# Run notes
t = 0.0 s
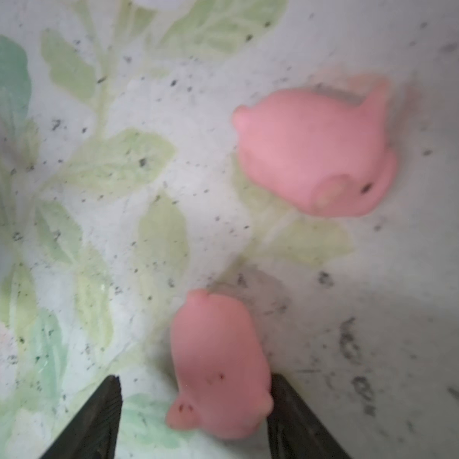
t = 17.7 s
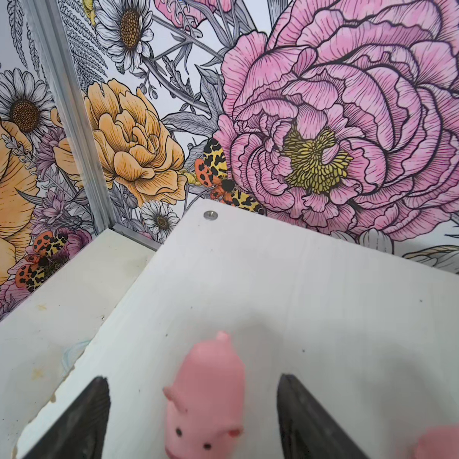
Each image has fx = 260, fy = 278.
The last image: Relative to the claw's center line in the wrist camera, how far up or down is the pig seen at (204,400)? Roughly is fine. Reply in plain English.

The pig seen at (204,400) is 8 millimeters down.

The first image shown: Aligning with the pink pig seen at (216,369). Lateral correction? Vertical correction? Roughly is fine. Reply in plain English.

The offset is 8 millimeters right and 17 millimeters up.

